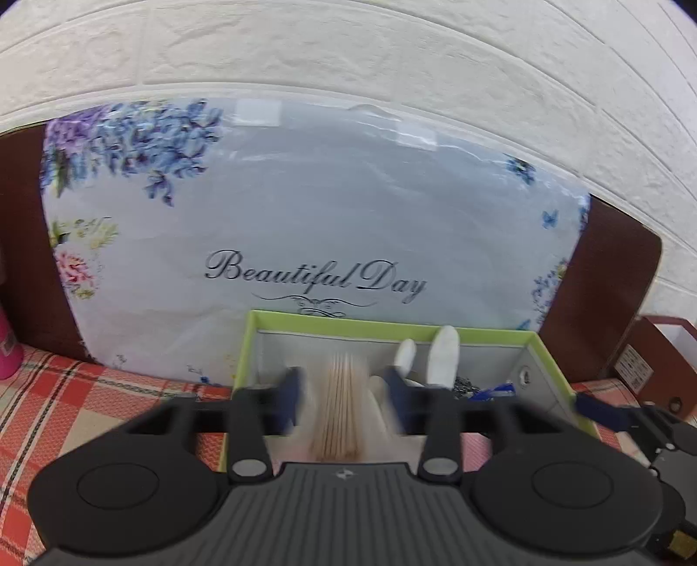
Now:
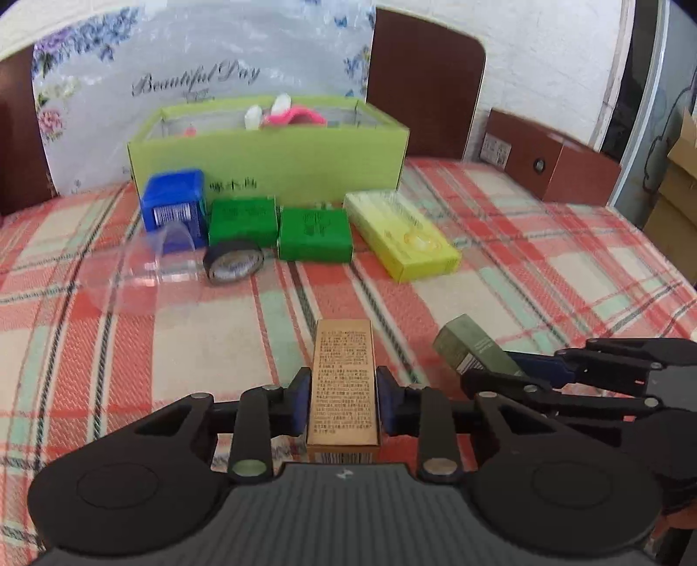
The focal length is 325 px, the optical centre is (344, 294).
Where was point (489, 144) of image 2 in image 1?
[628, 359]
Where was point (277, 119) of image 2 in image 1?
hidden
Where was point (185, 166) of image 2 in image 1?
hidden
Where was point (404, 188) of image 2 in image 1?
hidden
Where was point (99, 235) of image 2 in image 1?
hidden
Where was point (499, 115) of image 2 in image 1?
[649, 329]
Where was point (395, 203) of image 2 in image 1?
hidden
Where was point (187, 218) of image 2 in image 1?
out of view
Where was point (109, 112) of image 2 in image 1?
[166, 291]
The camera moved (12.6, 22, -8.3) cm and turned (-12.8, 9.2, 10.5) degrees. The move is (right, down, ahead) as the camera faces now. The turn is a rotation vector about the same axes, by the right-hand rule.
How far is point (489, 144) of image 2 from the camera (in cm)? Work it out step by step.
In image 1: (628, 359)
Lens distortion: too large to triangulate
Estimated depth ~ 52.6 cm
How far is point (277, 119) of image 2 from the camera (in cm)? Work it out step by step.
In image 1: hidden, so can't triangulate
Estimated depth ~ 25.4 cm
